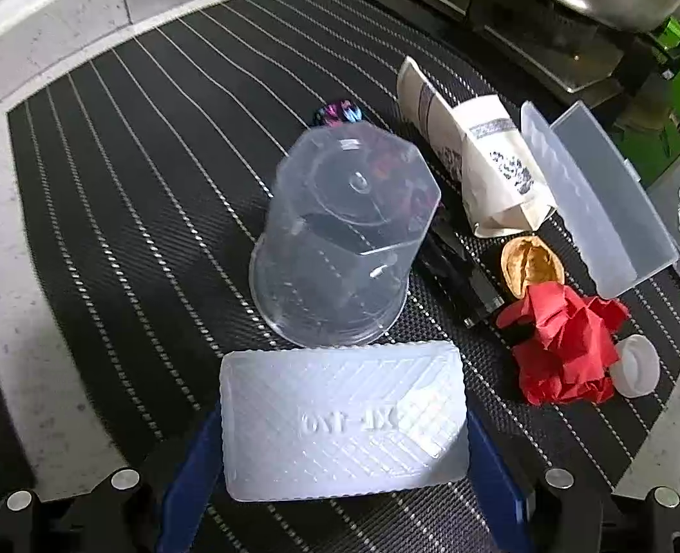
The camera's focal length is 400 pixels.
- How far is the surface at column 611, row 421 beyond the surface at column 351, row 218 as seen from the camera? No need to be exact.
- 2 inches
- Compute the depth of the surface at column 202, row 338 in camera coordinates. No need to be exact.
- 6 inches
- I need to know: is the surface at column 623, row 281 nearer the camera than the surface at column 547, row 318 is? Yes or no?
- no
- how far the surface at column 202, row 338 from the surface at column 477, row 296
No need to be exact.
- 5 inches
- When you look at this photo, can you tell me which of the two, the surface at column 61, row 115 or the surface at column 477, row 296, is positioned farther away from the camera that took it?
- the surface at column 61, row 115
